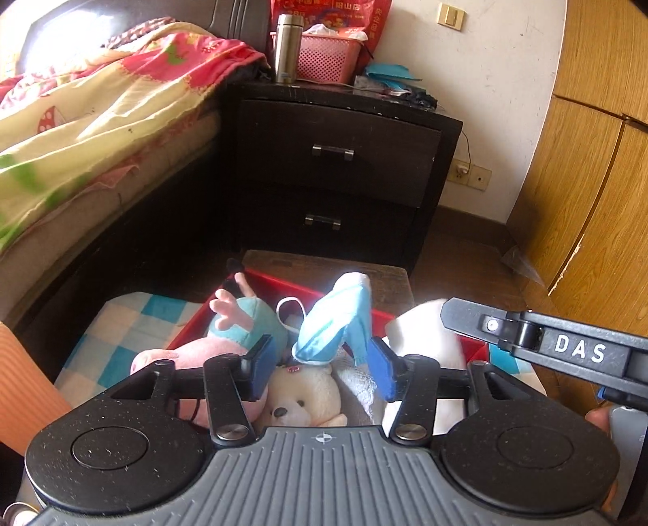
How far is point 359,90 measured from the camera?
2.156 ft

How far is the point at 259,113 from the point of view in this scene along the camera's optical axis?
59.7 centimetres

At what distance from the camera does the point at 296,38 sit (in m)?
0.556

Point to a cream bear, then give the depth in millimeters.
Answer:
[300,393], 230 millimeters

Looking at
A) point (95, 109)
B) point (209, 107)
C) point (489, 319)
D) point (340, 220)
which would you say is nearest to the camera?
point (489, 319)

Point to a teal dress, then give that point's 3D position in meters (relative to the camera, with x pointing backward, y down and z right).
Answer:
(243, 324), at (-0.230, 0.040, -0.063)

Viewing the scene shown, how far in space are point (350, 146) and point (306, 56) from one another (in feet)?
1.040

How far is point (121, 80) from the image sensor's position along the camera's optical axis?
42.8 cm

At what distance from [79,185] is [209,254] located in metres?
0.470

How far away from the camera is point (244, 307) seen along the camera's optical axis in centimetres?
25.4

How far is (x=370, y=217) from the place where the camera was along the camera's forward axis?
72.4cm

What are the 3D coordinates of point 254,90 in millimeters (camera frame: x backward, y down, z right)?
(-571, -407, -152)

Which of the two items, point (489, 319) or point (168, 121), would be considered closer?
point (489, 319)

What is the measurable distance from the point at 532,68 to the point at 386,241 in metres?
0.859

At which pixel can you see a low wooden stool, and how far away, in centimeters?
(324,263), 48.0 centimeters

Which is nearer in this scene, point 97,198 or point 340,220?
point 97,198

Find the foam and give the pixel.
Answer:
[421,332]

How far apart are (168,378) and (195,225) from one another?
619mm

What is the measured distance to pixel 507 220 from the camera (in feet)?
3.468

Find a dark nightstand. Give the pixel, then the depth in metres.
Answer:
(336, 162), 0.644 metres

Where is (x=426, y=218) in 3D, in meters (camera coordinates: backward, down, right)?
(-0.701, -0.134, 0.251)

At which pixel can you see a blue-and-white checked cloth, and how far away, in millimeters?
[134,320], 315 millimeters

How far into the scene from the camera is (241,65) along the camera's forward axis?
550 mm
